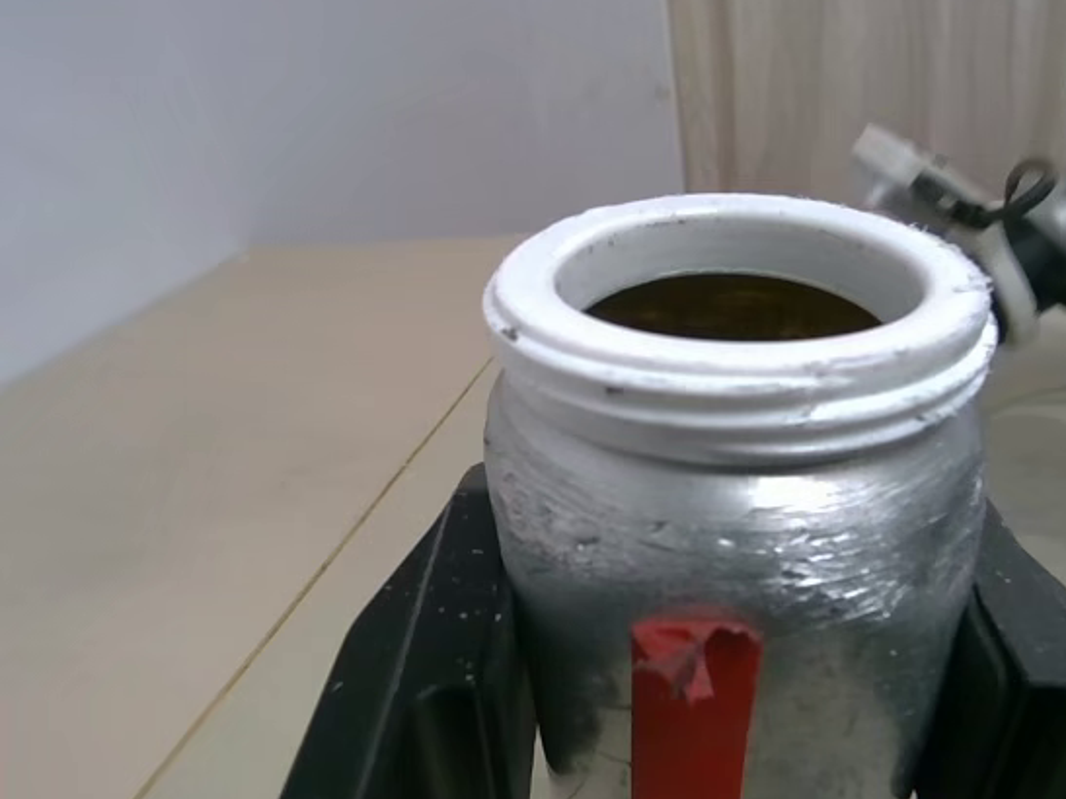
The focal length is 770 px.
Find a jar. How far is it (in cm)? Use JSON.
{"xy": [772, 476], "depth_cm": 5.4}
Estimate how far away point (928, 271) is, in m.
0.06
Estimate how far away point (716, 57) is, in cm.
91.2
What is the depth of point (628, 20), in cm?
89.3
